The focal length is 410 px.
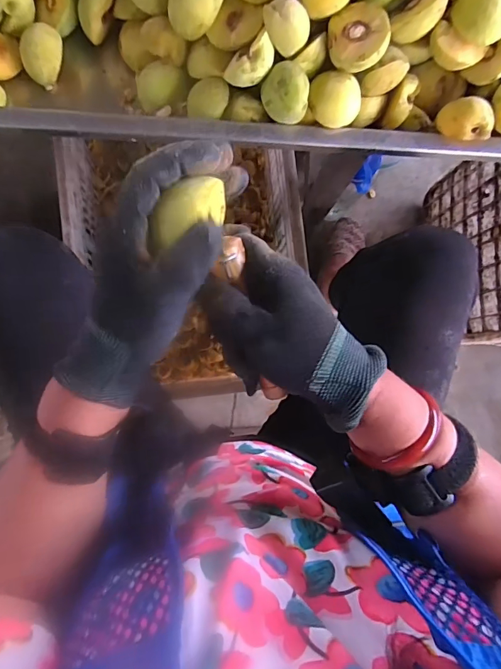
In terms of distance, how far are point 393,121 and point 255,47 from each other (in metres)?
0.175

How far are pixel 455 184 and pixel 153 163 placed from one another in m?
0.748

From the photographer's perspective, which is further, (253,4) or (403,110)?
(403,110)

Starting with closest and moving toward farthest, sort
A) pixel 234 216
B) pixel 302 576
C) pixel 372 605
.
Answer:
pixel 372 605, pixel 302 576, pixel 234 216

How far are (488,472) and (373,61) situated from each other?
390 millimetres

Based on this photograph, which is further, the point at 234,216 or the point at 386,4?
the point at 234,216

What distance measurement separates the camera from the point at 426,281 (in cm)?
42.7

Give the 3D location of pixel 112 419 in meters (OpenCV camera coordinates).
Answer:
(-0.093, 0.057, 0.267)

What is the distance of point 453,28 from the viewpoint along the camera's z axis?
425 mm

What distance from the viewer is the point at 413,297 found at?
43.6 centimetres

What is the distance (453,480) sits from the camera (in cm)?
27.1

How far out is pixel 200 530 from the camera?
272 millimetres

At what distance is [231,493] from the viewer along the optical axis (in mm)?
337

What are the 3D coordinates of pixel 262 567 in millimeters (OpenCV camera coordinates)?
(7, 144, 250)

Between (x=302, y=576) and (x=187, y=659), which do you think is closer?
(x=187, y=659)

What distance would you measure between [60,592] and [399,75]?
547mm

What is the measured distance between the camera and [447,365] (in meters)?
0.428

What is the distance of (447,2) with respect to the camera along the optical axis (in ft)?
1.371

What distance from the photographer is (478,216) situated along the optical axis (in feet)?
2.347

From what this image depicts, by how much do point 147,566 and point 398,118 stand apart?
498mm

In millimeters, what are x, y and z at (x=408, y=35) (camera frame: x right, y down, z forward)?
(160, -305, 427)

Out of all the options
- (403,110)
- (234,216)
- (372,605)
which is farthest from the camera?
(234,216)

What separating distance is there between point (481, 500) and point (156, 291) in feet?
0.835
